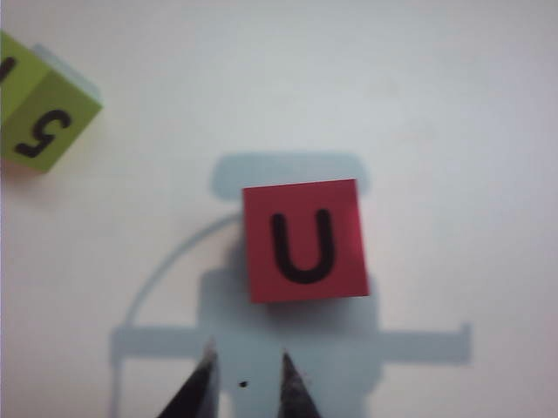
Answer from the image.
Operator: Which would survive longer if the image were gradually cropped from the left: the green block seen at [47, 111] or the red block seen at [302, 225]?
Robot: the red block
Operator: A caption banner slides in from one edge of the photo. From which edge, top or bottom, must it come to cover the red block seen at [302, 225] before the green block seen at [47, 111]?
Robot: bottom
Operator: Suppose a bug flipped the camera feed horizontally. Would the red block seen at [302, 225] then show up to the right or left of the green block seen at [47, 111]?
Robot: left
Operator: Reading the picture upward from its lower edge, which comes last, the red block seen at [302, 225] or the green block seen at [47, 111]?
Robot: the green block
